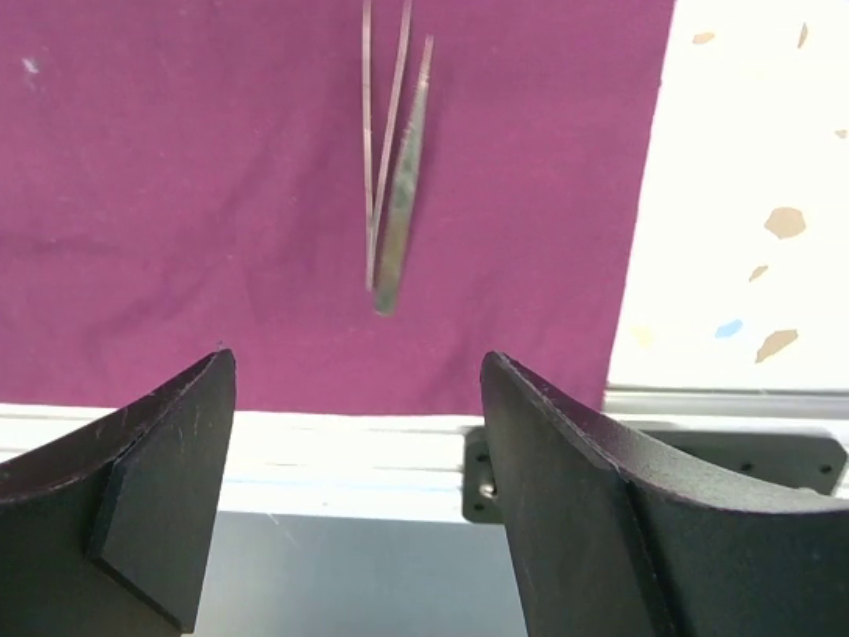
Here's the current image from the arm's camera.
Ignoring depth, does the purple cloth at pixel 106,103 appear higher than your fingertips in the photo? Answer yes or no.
yes
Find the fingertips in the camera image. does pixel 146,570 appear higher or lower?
lower
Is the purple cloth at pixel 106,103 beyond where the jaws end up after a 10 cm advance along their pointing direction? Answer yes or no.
yes
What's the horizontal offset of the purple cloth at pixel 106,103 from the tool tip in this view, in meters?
left by 0.11 m
